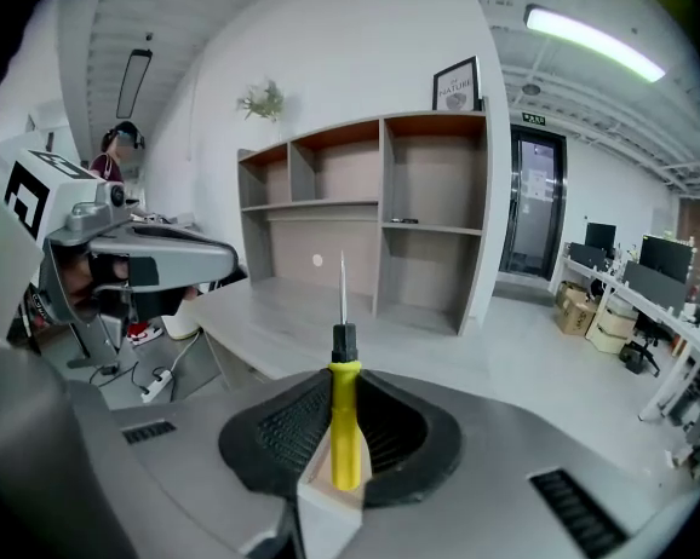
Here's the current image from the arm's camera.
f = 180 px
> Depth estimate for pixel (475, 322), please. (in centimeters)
Around 52.6 cm.
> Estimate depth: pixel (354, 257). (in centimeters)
Roughly 68.9 cm.
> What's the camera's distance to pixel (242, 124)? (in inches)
Somewhere near 28.2 in.
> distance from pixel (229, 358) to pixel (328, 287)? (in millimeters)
Around 570 mm, point to point.
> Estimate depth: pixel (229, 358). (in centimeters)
Pixel (229, 358) sits about 70.5 cm away.
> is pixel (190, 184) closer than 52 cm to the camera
no
